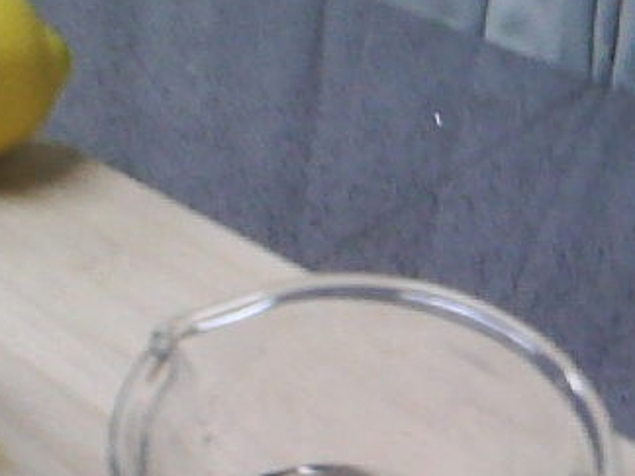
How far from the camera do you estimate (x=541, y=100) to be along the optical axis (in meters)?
0.561

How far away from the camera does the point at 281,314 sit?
106 millimetres

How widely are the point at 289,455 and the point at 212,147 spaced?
34.3 centimetres

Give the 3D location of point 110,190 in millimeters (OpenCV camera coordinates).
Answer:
(-76, -17, 357)

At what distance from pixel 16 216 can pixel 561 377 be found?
27.1 centimetres

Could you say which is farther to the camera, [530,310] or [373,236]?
[373,236]

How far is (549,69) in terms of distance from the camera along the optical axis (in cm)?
60.9

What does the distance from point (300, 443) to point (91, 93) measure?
0.391 meters

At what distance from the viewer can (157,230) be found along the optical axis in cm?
34.0

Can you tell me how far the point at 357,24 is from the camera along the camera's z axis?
62.6cm

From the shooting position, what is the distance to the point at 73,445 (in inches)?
9.65

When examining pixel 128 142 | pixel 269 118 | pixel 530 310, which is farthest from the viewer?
pixel 269 118

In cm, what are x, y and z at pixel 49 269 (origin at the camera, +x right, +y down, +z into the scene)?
(-8.5, 1.0, 31.0)

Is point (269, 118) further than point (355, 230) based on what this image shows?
Yes

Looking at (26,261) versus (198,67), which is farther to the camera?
(198,67)

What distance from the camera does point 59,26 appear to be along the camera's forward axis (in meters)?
0.546

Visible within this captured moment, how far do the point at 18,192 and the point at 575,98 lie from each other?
13.79 inches

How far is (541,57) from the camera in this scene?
612 millimetres

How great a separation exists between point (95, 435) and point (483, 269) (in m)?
0.192

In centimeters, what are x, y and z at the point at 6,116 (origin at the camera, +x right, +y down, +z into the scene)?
(-10.7, -4.1, 34.0)

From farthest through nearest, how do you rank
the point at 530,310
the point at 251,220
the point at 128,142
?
1. the point at 128,142
2. the point at 251,220
3. the point at 530,310

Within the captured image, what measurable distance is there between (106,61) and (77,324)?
0.847 ft

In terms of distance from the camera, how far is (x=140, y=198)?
0.356 m
